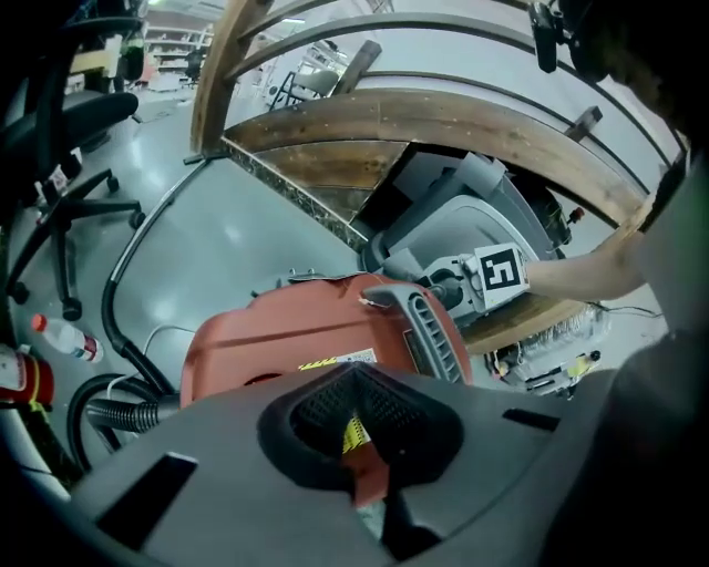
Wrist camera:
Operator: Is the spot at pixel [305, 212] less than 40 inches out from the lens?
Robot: yep
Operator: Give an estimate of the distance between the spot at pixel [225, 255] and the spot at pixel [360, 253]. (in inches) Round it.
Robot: 23 inches
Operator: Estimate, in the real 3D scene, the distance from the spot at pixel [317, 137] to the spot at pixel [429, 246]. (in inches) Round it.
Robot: 24 inches
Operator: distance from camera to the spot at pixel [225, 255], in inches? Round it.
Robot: 19 inches
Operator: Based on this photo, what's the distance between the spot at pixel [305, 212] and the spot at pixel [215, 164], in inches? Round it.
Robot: 24 inches
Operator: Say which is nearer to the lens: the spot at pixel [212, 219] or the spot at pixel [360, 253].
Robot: the spot at pixel [212, 219]
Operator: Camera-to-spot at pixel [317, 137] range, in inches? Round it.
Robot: 21 inches
